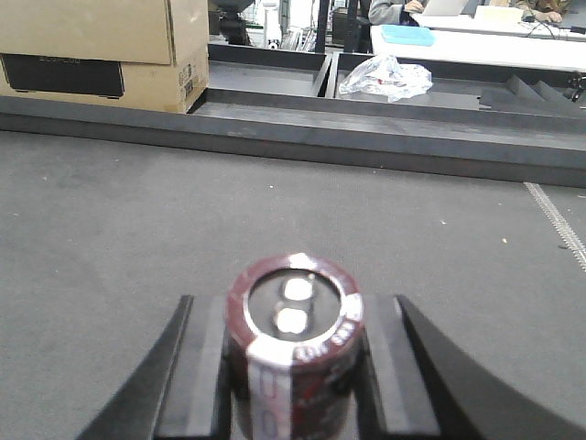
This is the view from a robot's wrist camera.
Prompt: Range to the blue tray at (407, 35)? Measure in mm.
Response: 2135 mm

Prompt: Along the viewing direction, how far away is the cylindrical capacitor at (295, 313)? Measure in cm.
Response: 9.6 cm

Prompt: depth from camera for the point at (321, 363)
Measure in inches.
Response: 3.5 in

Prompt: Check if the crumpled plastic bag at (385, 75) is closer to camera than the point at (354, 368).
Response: nope

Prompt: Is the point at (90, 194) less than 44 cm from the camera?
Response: nope

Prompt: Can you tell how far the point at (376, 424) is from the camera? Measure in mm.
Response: 80 mm

